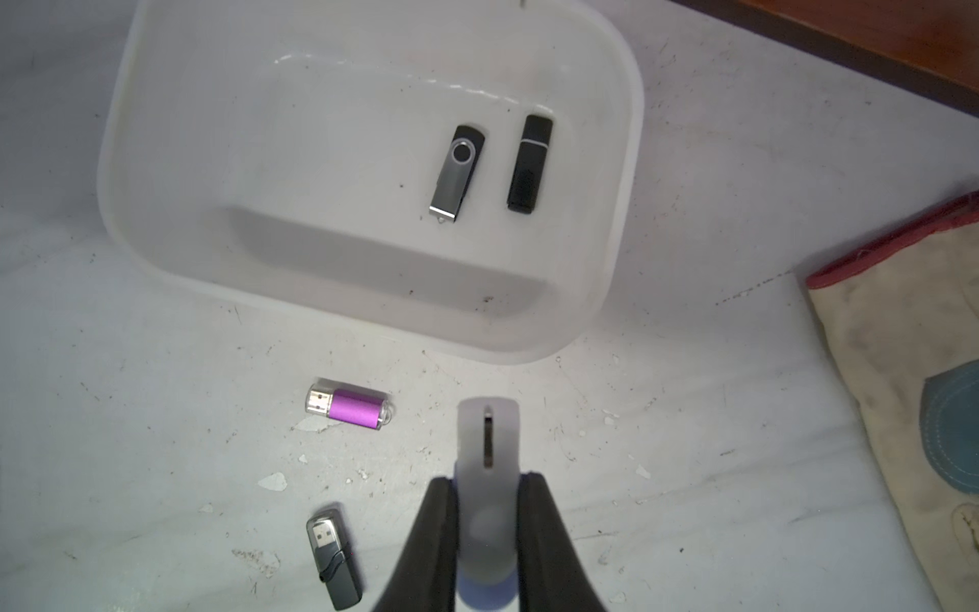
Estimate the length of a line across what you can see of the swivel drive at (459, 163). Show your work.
True size ≈ 5.7 cm
Endpoints: (440, 218), (472, 127)
Apparent size = √((472 − 440)² + (218 − 127)²) = 96 px
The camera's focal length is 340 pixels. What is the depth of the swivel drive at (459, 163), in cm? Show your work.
Distance = focal length × true size / apparent size = 340 × 5.7 / 96 = 20.2 cm
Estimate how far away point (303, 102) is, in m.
0.224
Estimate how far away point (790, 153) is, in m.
0.221
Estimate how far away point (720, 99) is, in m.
0.223
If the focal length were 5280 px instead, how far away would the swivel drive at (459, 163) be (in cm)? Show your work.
Distance = focal length × true size / apparent size = 5280 × 5.7 / 96 = 313.5 cm
